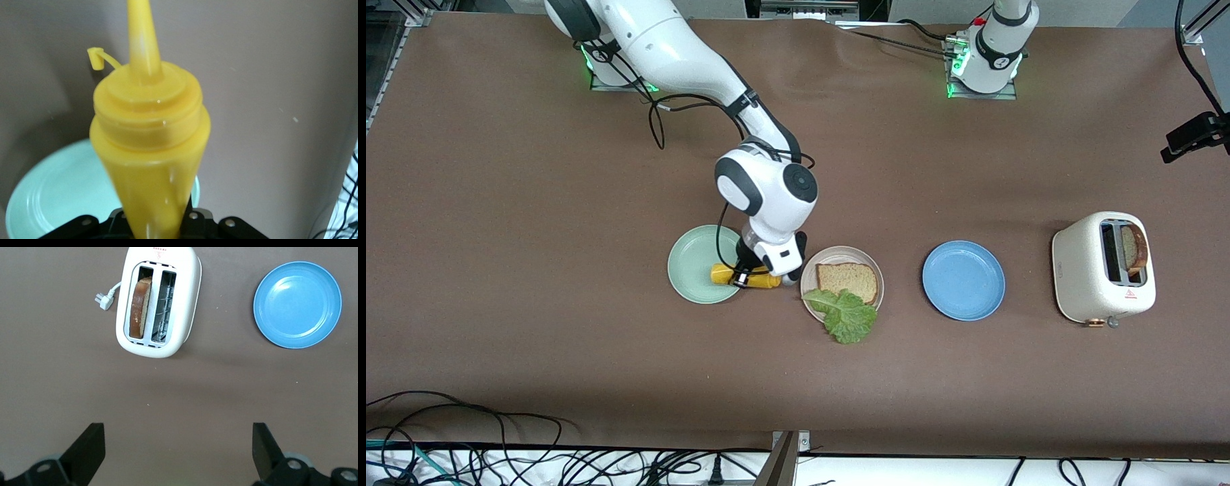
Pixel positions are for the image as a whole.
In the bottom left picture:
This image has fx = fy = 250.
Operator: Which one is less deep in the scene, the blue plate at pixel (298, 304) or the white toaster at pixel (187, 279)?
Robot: The white toaster.
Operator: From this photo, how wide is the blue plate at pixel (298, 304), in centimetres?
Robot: Around 20.0 cm.
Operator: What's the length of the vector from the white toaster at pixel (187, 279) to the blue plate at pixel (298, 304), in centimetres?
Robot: Around 29.2 cm.
